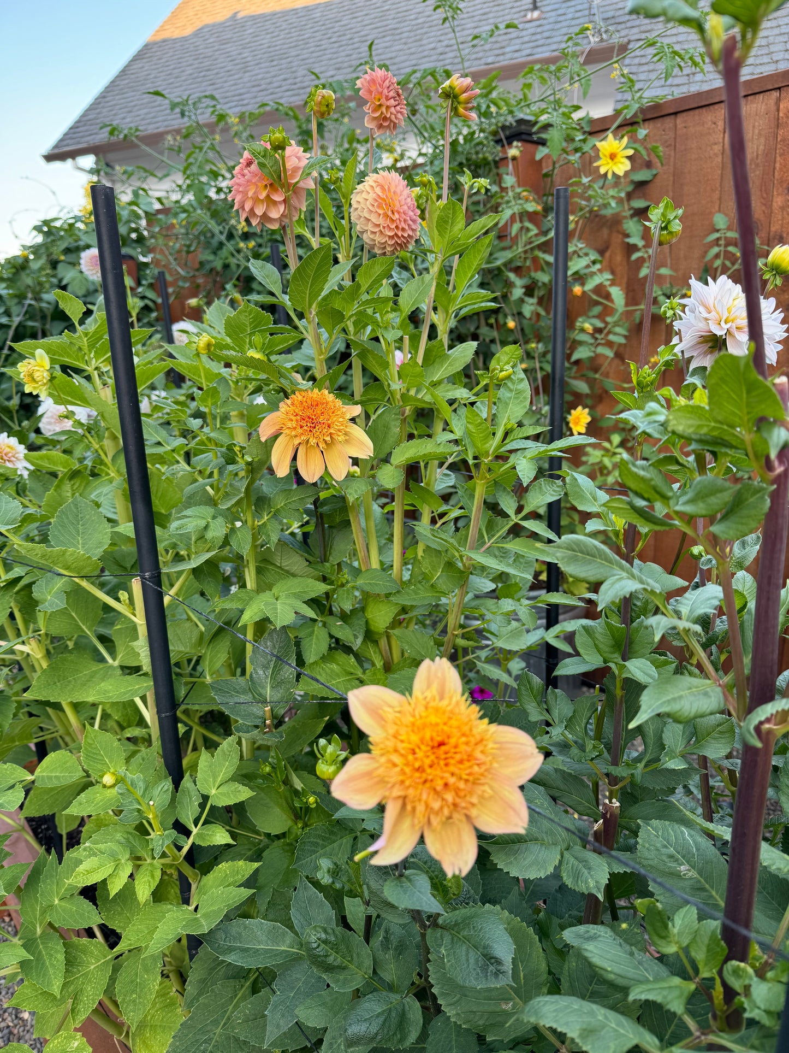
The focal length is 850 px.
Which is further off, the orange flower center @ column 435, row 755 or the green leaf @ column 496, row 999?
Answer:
green leaf
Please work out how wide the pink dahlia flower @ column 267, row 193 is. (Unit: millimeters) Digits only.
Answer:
75
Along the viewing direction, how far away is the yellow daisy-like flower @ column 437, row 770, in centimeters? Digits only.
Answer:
45.1
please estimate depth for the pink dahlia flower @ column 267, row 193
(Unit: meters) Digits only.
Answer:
0.735
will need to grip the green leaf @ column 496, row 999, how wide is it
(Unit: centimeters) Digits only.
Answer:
7.4
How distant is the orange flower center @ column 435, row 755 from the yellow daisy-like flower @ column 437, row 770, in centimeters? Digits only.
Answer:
0.8
